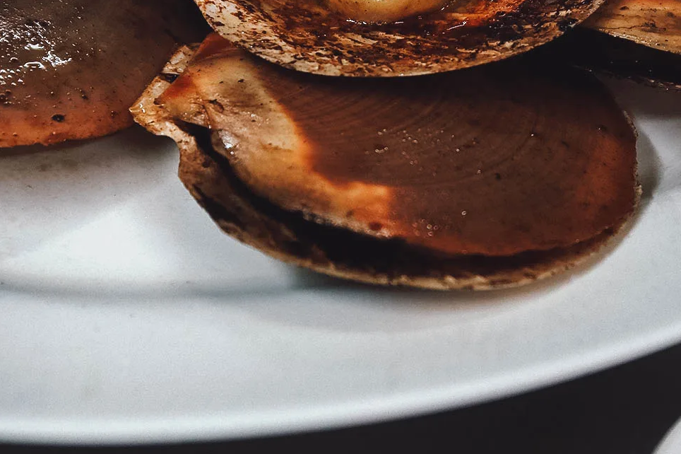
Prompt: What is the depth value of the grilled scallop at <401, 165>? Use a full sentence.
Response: Relative to the camera, the grilled scallop at <401, 165> sits at a depth of 24.2 centimetres.

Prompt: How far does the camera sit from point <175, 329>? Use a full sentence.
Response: Point <175, 329> lies at roughly 23.5 centimetres from the camera.

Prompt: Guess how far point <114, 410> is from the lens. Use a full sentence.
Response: Point <114, 410> appears at a camera distance of 21.9 centimetres.

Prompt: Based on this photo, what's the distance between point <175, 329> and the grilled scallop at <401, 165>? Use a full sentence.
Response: The direct distance between point <175, 329> and the grilled scallop at <401, 165> works out to 4.6 centimetres.

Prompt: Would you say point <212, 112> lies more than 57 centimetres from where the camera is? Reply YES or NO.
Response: NO

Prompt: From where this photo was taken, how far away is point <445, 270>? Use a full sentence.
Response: Point <445, 270> appears at a camera distance of 23.4 centimetres.

